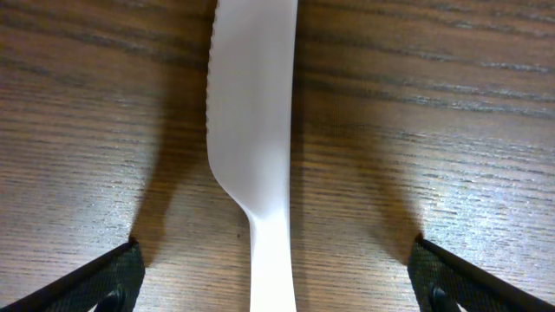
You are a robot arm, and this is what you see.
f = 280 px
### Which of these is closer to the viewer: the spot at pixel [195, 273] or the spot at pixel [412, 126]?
The spot at pixel [412, 126].

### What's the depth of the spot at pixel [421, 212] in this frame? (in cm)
9.0 centimetres.

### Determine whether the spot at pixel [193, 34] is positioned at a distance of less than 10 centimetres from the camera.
Yep.

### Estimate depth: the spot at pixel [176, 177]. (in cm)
8.6 centimetres.

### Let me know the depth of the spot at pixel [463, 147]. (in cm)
8.1 centimetres.

